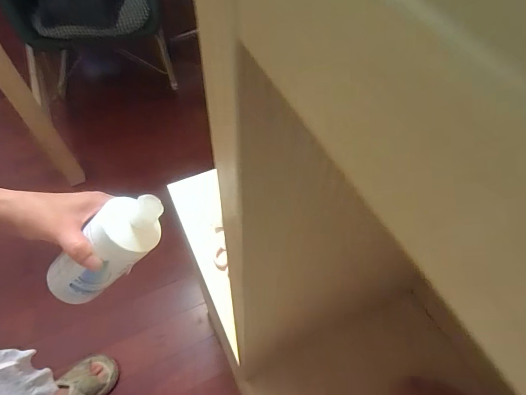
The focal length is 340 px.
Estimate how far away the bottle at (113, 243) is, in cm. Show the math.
Edge pixels: (157, 197), (57, 298)
Physical span ~ 14.8 cm
Apparent span = sqrt((157 - 57)**2 + (298 - 197)**2) = 142 px
Depth = focal length * physical span / apparent span = 340 * 14.8 / 142 = 35.4 cm
